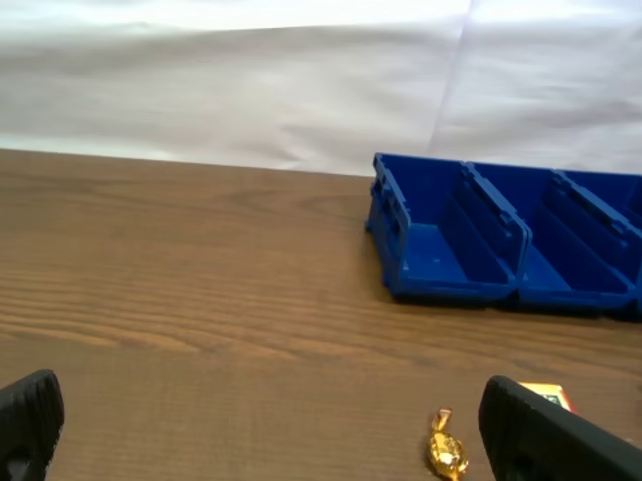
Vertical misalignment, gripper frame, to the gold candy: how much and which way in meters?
Down 0.149m.
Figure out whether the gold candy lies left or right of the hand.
Right.
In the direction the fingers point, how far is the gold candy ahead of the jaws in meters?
0.102m.
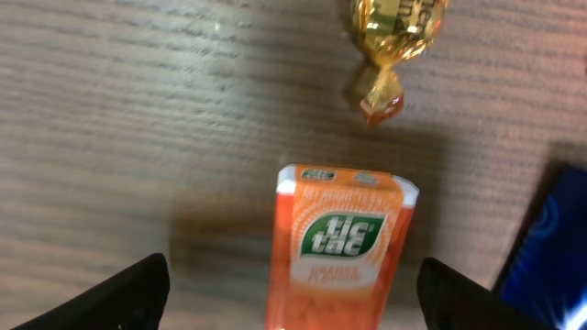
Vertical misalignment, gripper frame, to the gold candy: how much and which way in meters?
Up 0.074m.
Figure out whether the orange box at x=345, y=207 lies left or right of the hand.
Right.
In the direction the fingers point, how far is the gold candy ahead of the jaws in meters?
0.008m.
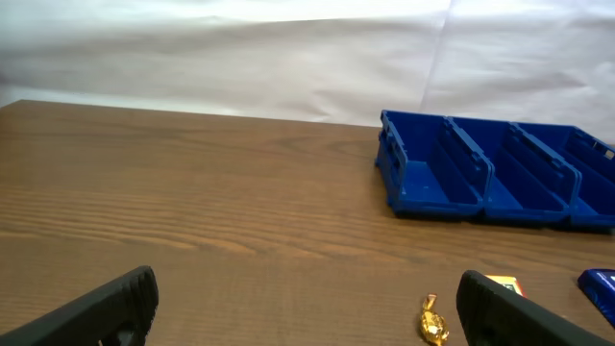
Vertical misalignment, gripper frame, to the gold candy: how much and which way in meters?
Down 0.149m.
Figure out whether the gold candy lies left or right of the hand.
Right.
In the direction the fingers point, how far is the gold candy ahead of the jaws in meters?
0.102m.
